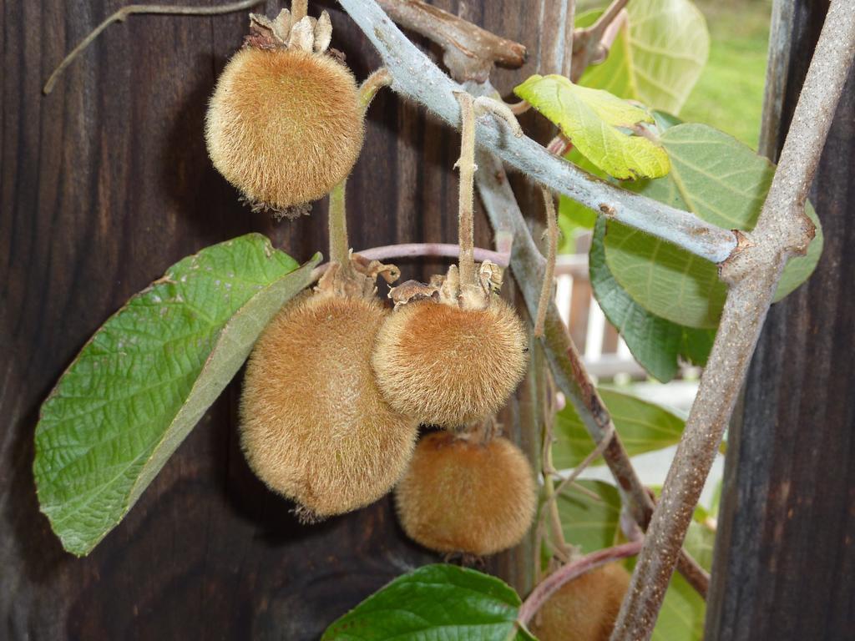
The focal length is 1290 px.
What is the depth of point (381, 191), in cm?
43.3
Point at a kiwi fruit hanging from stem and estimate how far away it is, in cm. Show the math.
Pixel: (326, 384)
Endpoints: (316, 517), (370, 76)
Size in pixels = sqrt((370 - 316)**2 + (517 - 76)**2) = 444 px
True size ~ 12.5 cm
Depth = focal length * true size / size in pixels = 1290 * 12.5 / 444 = 36.3 cm
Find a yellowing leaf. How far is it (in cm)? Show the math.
Pixel: (598, 127)
Endpoints: (528, 78), (666, 173)
Size in pixels = sqrt((666 - 528)**2 + (173 - 78)**2) = 168 px
True size ~ 4.9 cm
Depth = focal length * true size / size in pixels = 1290 * 4.9 / 168 = 37.6 cm
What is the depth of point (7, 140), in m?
0.397
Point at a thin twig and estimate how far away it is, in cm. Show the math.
Pixel: (423, 253)
Endpoints: (312, 272), (510, 249)
Size in pixels = sqrt((510 - 312)**2 + (272 - 249)**2) = 199 px
True size ~ 6.2 cm
Depth = focal length * true size / size in pixels = 1290 * 6.2 / 199 = 40.2 cm
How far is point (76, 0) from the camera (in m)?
0.392
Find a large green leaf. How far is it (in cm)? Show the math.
Pixel: (151, 381)
Endpoints: (46, 513), (267, 239)
Size in pixels = sqrt((267 - 46)**2 + (513 - 239)**2) = 352 px
True size ~ 10.5 cm
Depth = focal length * true size / size in pixels = 1290 * 10.5 / 352 = 38.5 cm
